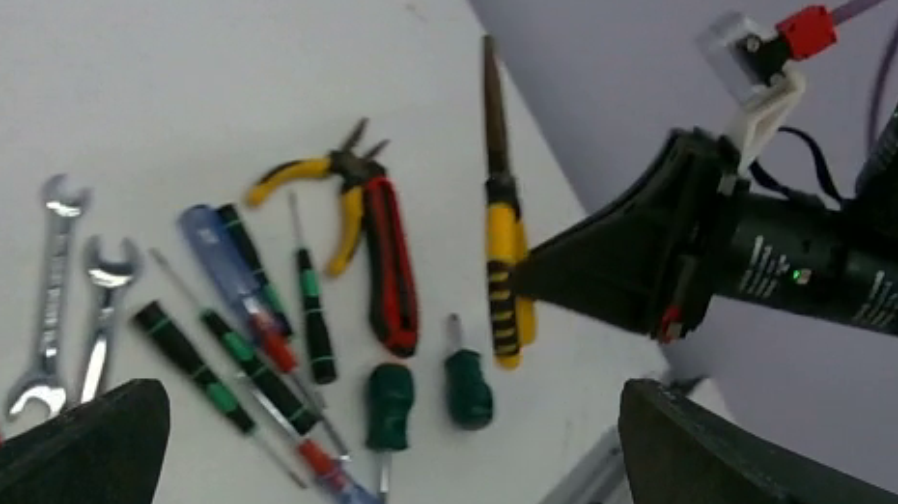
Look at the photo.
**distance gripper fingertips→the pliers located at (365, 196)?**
about 44.3 cm

